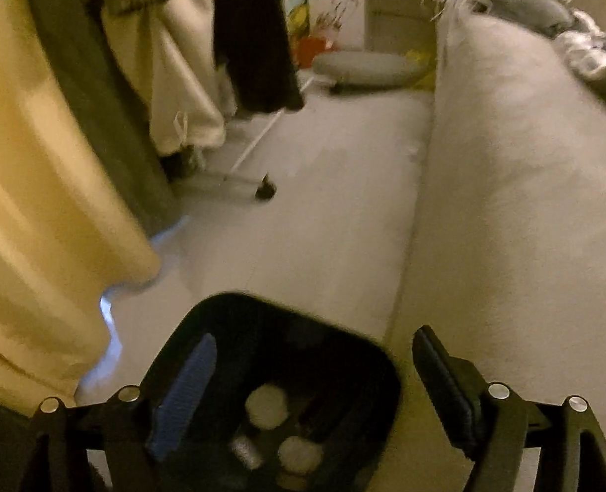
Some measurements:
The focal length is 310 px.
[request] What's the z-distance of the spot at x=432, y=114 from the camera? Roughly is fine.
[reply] 99 cm
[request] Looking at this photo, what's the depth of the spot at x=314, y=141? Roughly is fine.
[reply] 92 cm
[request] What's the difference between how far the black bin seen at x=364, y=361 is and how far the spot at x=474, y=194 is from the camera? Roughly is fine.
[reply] 3 cm
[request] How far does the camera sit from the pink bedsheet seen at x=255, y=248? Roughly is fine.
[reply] pink bedsheet not found
